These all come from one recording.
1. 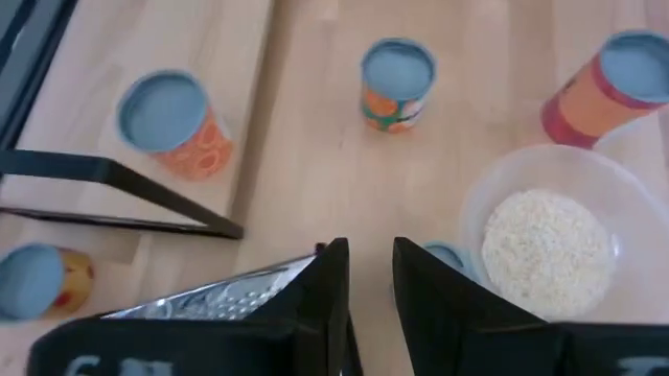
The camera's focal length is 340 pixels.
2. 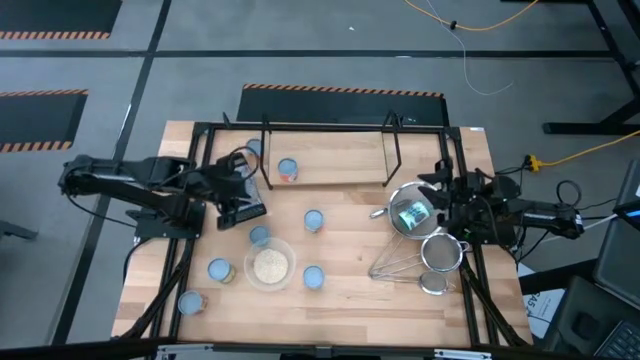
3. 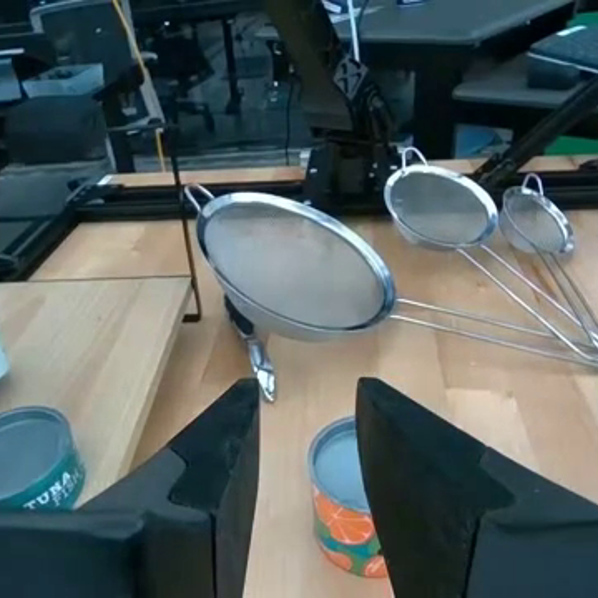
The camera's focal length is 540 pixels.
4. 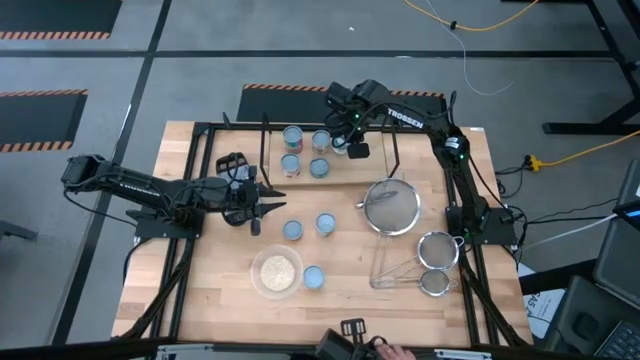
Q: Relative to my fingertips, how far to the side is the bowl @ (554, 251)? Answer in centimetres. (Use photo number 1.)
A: 17.1 cm to the right
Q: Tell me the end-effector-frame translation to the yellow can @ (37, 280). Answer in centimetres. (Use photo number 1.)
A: 25.4 cm to the left, 10.5 cm down and 13.3 cm forward
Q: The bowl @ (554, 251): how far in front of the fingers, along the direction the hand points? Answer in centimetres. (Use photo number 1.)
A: 15.1 cm
